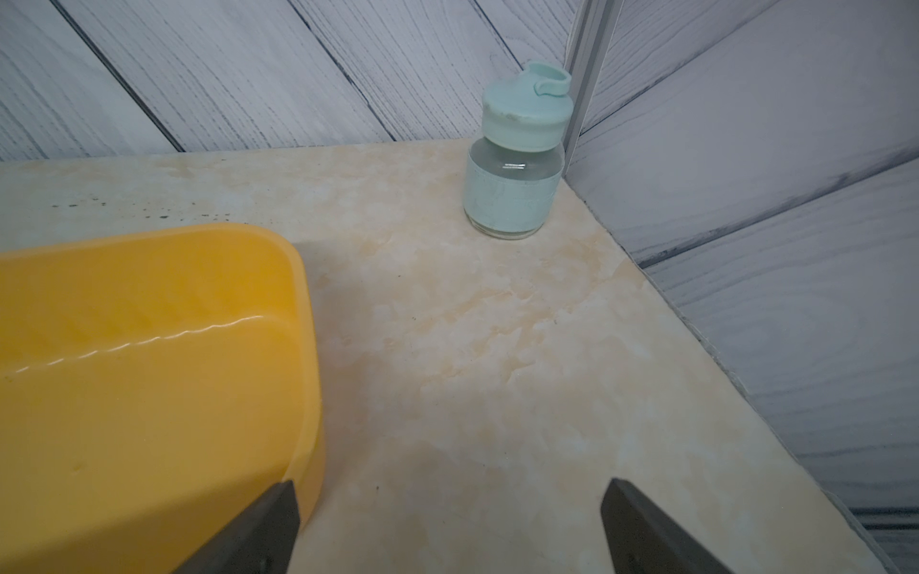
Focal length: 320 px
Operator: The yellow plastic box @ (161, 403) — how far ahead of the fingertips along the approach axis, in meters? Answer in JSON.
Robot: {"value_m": 0.069}
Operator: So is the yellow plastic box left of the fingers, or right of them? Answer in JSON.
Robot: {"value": "left"}
